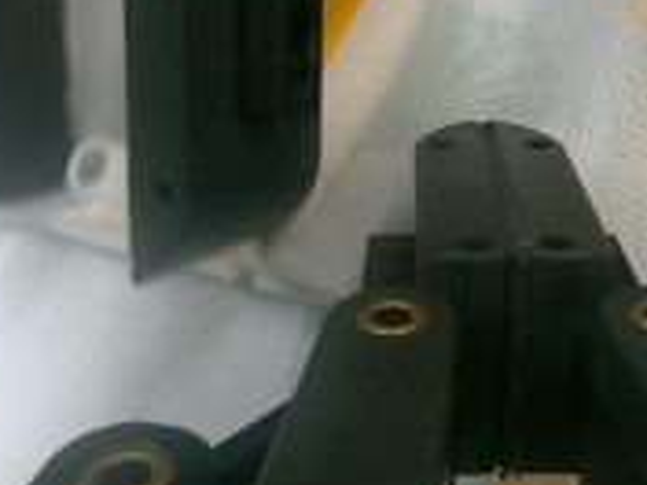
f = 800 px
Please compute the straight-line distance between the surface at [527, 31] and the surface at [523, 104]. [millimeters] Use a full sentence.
The estimated distance from the surface at [523, 104] to the surface at [527, 31] is 14 millimeters.

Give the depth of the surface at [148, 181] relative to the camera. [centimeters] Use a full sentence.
From where the picture was taken, the surface at [148, 181] is about 9 centimeters away.

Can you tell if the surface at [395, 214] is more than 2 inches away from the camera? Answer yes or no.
Yes.

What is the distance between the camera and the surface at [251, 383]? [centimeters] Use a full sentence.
Relative to the camera, the surface at [251, 383] sits at a depth of 11 centimeters.

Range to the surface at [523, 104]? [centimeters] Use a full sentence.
The camera sees the surface at [523, 104] at a depth of 12 centimeters.

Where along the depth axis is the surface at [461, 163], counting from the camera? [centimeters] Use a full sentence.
From the lens, the surface at [461, 163] is about 9 centimeters away.

